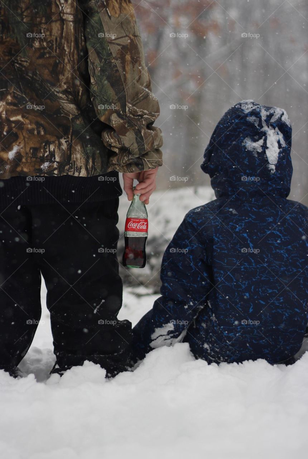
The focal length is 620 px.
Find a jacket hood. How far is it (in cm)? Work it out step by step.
Position in the image: (250, 152)
Edge pixels: (237, 195), (263, 105)
Apparent size = √((263 − 237)² + (195 − 105)²) = 94 px
Real size ≈ 21.4 cm
Distance from the camera = focal length × real size ÷ apparent size = 620 × 21.4 ÷ 94 = 141.1 cm
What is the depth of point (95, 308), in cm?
139.3
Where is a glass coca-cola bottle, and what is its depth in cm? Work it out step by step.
Position in the image: (136, 234)
Edge pixels: (133, 266), (138, 194)
Apparent size = √((138 − 133)² + (266 − 194)²) = 72 px
Real size ≈ 18.2 cm
Distance from the camera = focal length × real size ÷ apparent size = 620 × 18.2 ÷ 72 = 156.7 cm
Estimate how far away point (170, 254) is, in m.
1.45
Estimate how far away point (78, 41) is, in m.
1.27
